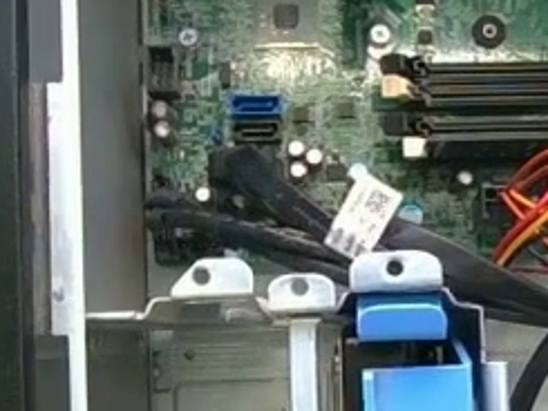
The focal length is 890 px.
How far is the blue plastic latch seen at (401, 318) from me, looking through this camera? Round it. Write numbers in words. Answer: Sixteen centimetres.
